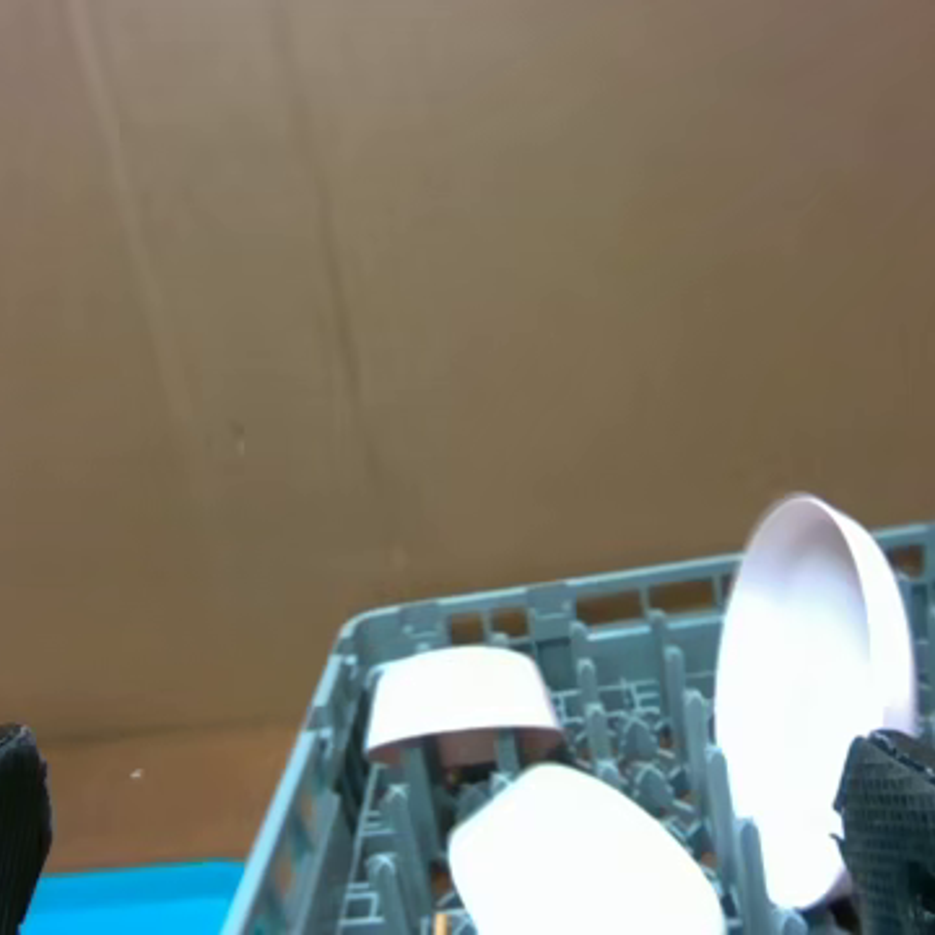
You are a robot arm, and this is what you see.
the white bowl near (819, 645) offset from the jaw tips along pointing direction: 0.265 metres.
lateral gap from the gripper to the white bowl near (819, 645): Right: 0.181 metres.
